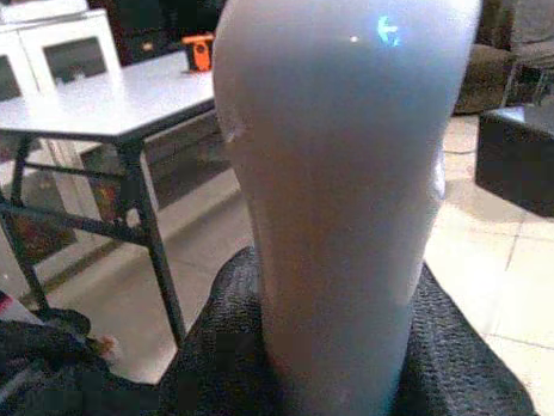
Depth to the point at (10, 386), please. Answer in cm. about 90.6 cm
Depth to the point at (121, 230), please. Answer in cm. about 95.9 cm
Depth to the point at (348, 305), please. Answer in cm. about 5.5 cm
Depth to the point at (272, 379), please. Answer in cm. about 6.4 cm
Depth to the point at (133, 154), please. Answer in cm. about 83.5 cm
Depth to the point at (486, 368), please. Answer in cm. about 6.0 cm
